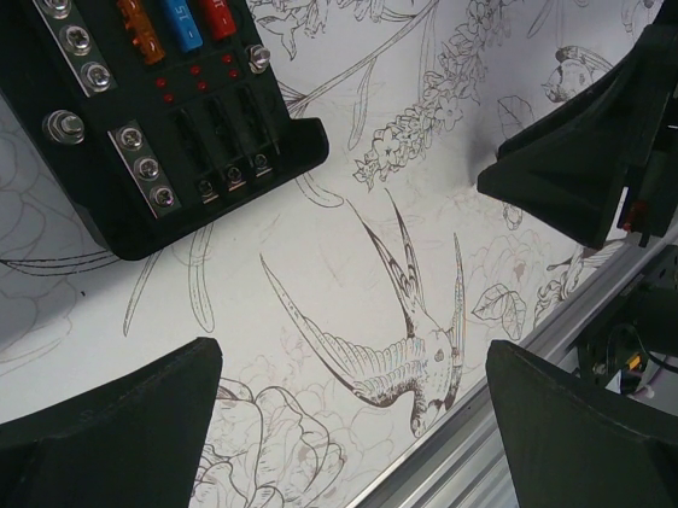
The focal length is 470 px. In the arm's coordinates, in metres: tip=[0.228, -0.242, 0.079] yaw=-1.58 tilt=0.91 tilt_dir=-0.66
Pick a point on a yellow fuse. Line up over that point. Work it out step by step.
Yellow fuse: pixel (138, 24)
Where the gripper would land: (237, 306)
Error right in the image ≈ -0.041 m
Error up in the image ≈ 0.097 m
Image right, in the arm's axes = (cos(yaw), sin(yaw)) = (cos(-1.58), sin(-1.58)) = (-0.009, -1.000)
Image up, in the arm's axes = (-sin(yaw), cos(yaw)) = (1.000, -0.009)
Move = error right × image right + error up × image up = -0.041 × (-0.009, -1.000) + 0.097 × (1.000, -0.009) = (0.097, 0.040) m
Goal = tip + move = (0.228, -0.242) + (0.097, 0.040) = (0.325, -0.202) m
Length of the move = √(0.097² + 0.040²) = 0.105 m
Lined up before the move (within 0.02 m)? 0.105 ≥ 0.02, so no
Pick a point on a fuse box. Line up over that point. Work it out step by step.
Fuse box: pixel (148, 103)
Where the gripper would land: (237, 306)
Error right in the image ≈ -0.038 m
Error up in the image ≈ 0.077 m
Image right, in the arm's axes = (cos(yaw), sin(yaw)) = (cos(-1.58), sin(-1.58)) = (-0.009, -1.000)
Image up, in the arm's axes = (-sin(yaw), cos(yaw)) = (1.000, -0.009)
Move = error right × image right + error up × image up = -0.038 × (-0.009, -1.000) + 0.077 × (1.000, -0.009) = (0.077, 0.037) m
Goal = tip + move = (0.228, -0.242) + (0.077, 0.037) = (0.305, -0.205) m
Length of the move = √(0.077² + 0.037²) = 0.085 m
Lined up before the move (within 0.02 m)? 0.085 ≥ 0.02, so no
